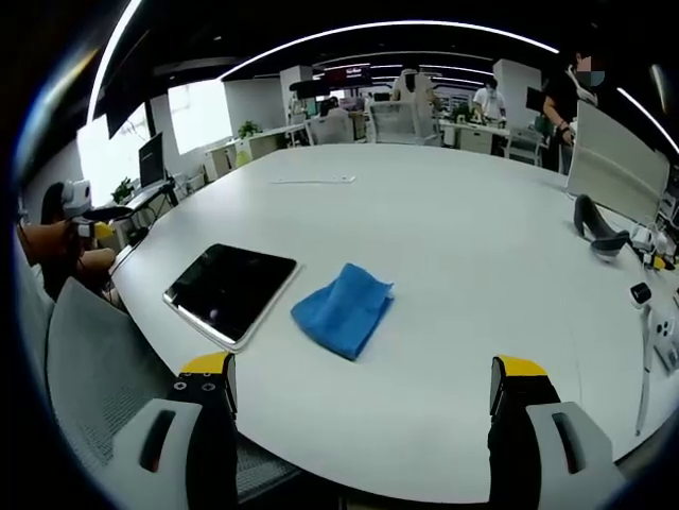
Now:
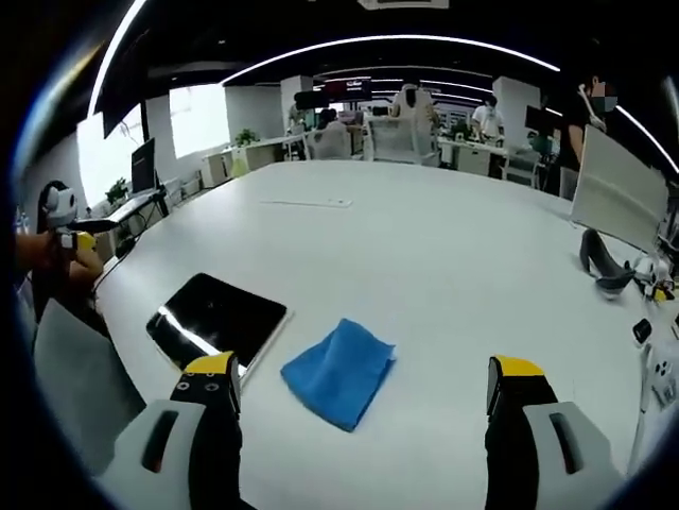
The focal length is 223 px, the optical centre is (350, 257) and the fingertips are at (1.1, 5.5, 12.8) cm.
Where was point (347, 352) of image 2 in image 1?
[350, 291]
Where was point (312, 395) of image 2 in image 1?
[318, 329]
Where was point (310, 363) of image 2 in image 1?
[317, 302]
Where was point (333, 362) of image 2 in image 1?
[337, 300]
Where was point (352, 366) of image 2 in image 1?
[354, 302]
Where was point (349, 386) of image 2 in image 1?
[351, 320]
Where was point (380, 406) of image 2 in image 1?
[380, 338]
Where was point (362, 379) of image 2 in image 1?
[363, 314]
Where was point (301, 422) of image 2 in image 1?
[307, 356]
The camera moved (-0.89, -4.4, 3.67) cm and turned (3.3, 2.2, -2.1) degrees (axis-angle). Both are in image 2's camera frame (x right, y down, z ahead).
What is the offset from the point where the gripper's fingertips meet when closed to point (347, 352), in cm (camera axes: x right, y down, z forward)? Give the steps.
In image 1: (350, 291)
Lens distortion: too large to triangulate
Depth by eye ≈ 21.0 cm
Right of the camera ≈ -0.3 cm
Down from the camera ≈ 9.5 cm
From the fingertips = (right, down, depth) − fingertips = (-0.3, 9.5, 21.0) − (1.1, 5.5, 12.8) = (-1.4, 4.0, 8.2) cm
Between the fingers? no
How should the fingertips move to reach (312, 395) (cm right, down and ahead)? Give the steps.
In image 1: (318, 329)
Lens distortion: too large to triangulate
Depth by eye ≈ 17.5 cm
Right of the camera ≈ -3.5 cm
Down from the camera ≈ 12.7 cm
From the fingertips = (right, down, depth) − fingertips = (-3.5, 12.7, 17.5) − (1.1, 5.5, 12.8) = (-4.6, 7.2, 4.7) cm
Between the fingers? no
